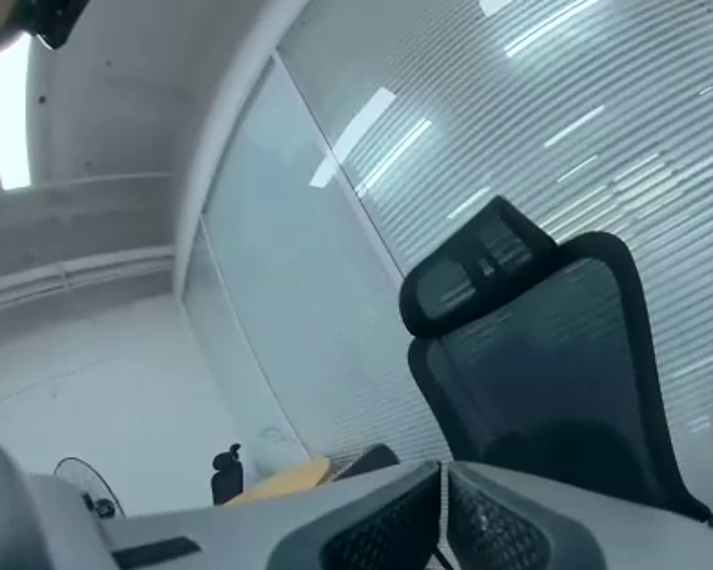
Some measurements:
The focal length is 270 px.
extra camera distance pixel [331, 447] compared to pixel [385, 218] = 15.5 inches
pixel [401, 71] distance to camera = 27.2 inches
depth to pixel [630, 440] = 9.2 inches
